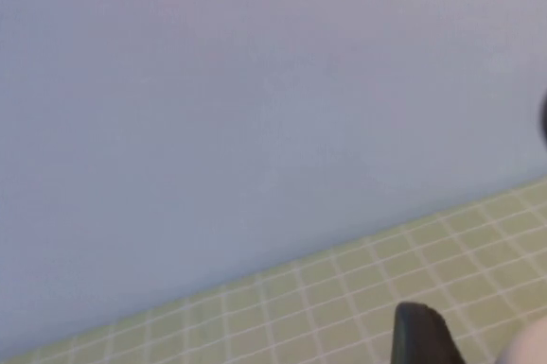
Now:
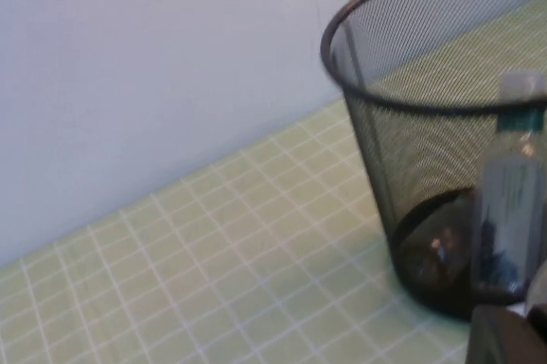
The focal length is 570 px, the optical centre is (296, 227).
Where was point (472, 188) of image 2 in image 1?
out of view
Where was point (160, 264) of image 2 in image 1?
[286, 344]
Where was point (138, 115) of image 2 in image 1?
[293, 174]
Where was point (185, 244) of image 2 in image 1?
[319, 326]
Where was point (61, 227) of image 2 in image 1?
[195, 281]
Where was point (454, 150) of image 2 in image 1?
out of view
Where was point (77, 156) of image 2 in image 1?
[223, 209]
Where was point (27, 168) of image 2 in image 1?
[172, 215]
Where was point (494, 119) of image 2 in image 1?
out of view
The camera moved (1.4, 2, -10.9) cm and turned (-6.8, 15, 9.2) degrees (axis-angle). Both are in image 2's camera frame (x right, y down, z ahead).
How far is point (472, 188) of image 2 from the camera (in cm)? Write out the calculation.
Match in image 1: out of view, so can't triangulate
Depth by eye ~ 43.2 cm
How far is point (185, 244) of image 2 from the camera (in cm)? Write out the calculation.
Match in image 1: (319, 326)
Lens distortion: small
With the camera's turn undone = (319, 326) rotated by (6.8, -15, -9.2) degrees = (179, 266)
Parallax in y = 266 - 244 = 22 px
Pixels from centre = 266 - 227 = 39 px
Depth = (focal length * move down - pixels from centre * move ahead) / parallax = (570 * 2 - 39 * (-10.9)) / 22 = (1140 - (-425.1)) / 22 = 1565.1 / 22 = 71.1 cm
